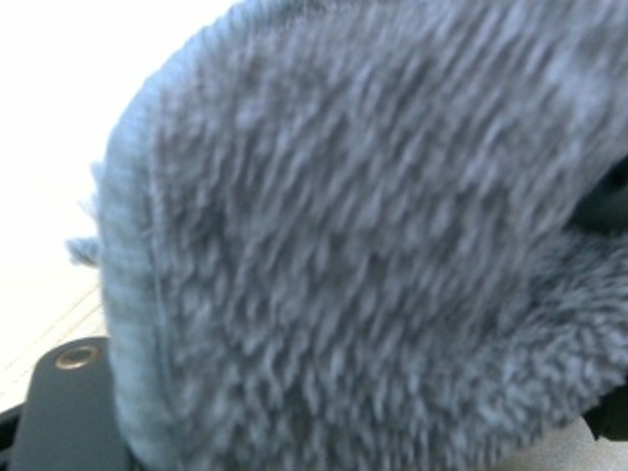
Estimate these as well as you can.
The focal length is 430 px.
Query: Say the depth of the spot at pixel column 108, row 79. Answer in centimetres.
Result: 16.7 cm.
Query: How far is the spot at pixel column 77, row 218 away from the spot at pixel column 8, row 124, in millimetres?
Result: 56 mm.
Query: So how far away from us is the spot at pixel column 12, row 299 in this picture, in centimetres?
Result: 12.0 cm.
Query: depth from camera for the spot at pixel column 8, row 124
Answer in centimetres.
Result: 15.7 cm.
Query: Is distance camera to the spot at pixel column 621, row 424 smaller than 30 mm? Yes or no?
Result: No.
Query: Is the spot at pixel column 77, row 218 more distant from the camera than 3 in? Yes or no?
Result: Yes.
